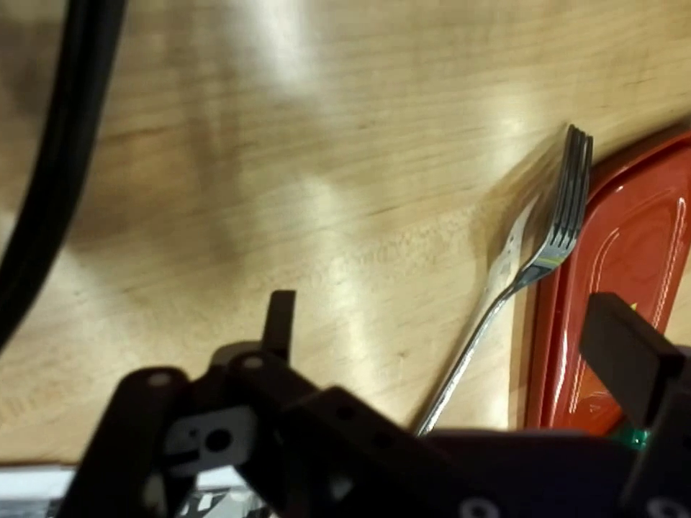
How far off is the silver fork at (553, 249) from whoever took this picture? 8.6 inches
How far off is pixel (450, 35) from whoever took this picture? 6.9 inches
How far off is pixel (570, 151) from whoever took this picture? 8.7 inches
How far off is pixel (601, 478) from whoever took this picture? 3.4 inches
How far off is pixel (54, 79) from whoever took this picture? 4.9 inches
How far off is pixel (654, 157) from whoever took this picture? 10.1 inches
